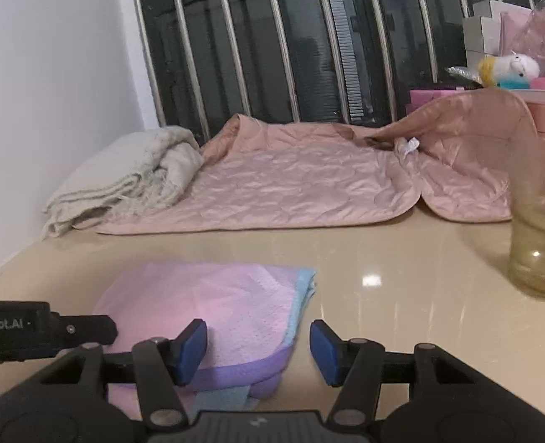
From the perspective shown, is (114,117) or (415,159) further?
(114,117)

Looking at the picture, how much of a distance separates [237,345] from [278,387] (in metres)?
0.032

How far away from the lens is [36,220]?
550mm

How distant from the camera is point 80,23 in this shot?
2.129 ft

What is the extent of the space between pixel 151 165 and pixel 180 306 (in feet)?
1.280

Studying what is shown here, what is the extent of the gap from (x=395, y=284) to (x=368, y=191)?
20.1 centimetres

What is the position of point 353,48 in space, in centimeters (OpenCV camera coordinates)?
(22.6, -48.5, 75.6)

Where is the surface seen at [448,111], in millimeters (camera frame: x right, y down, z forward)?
(307, -199, 463)

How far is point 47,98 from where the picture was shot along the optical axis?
1.898 ft

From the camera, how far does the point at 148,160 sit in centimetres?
51.7

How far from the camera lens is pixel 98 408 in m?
0.048

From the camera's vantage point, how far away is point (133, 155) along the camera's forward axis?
1.780 ft

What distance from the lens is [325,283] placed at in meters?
0.240

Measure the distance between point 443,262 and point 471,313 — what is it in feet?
0.224

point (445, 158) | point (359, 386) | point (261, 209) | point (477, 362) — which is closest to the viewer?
point (359, 386)

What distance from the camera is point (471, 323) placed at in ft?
0.547

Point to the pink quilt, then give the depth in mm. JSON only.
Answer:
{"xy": [302, 183], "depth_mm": 478}

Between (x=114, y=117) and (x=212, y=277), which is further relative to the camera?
(x=114, y=117)
